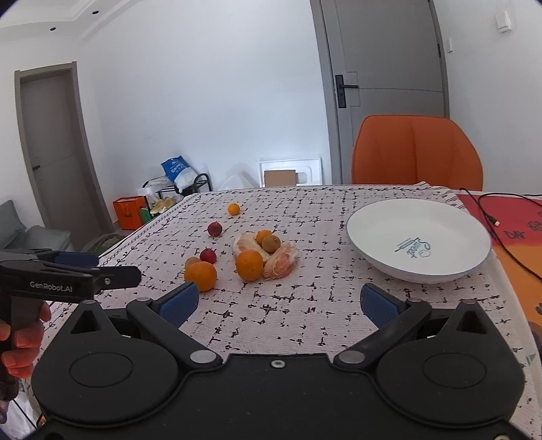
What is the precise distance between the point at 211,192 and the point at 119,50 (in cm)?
232.7

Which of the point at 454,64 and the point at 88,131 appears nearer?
the point at 454,64

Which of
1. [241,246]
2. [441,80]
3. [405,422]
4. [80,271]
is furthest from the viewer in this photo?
[441,80]

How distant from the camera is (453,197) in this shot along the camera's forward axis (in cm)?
42.5

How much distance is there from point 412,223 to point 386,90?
1.474 meters

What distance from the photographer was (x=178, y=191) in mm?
2030

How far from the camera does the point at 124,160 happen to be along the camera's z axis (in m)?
2.218

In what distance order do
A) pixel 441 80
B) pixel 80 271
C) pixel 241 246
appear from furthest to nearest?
pixel 441 80, pixel 241 246, pixel 80 271

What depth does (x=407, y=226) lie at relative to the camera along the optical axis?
358 mm

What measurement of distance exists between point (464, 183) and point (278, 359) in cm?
87.4

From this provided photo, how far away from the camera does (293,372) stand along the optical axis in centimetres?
5.2

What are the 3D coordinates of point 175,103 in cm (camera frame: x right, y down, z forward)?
(-87.1, -101.2, 183.6)

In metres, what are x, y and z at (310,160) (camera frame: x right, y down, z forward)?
(0.229, -0.453, 1.770)

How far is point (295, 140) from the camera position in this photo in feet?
5.764

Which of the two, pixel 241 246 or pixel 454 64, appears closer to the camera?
pixel 241 246

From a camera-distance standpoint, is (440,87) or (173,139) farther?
(173,139)

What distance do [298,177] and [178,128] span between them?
1.110 metres

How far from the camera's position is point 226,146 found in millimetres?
1912

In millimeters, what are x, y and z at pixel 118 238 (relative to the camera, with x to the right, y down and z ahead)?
(-1667, 151, 2259)

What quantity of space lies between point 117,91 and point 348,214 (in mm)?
2577

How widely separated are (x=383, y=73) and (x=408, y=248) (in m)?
1.562

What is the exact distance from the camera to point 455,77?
3.608 ft

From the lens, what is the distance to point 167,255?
0.392 metres
